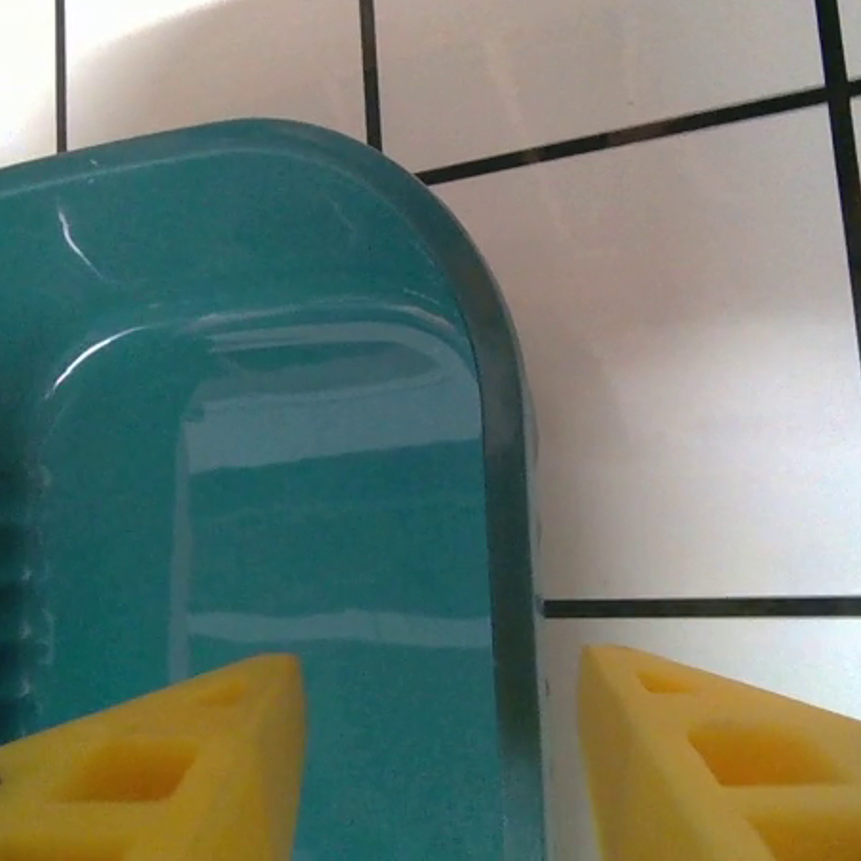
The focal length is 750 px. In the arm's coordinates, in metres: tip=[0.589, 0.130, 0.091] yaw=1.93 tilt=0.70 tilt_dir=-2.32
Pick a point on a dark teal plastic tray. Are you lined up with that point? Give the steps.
Dark teal plastic tray: pixel (508, 519)
Where the gripper would land, going straight down: (552, 620)
Error right in the image ≈ 0.009 m (as if seen from straight overhead; perspective puts the point's pixel left of the landing spot)
Error up in the image ≈ 0.021 m
Image right, in the arm's axes = (cos(yaw), sin(yaw)) = (cos(1.93), sin(1.93)) = (-0.352, 0.936)
Image up, in the arm's axes = (-sin(yaw), cos(yaw)) = (-0.936, -0.352)
Move = error right · image right + error up · image up = 0.009 · (-0.352, 0.936) + 0.021 · (-0.936, -0.352) = (-0.023, 0.001) m
Goal = tip + move = (0.589, 0.130) + (-0.023, 0.001) = (0.566, 0.131) m
Length of the move = √((-0.023)² + 0.001²) = 0.023 m
Lined up (within 0.02 m)? 0.023 ≥ 0.02, so no
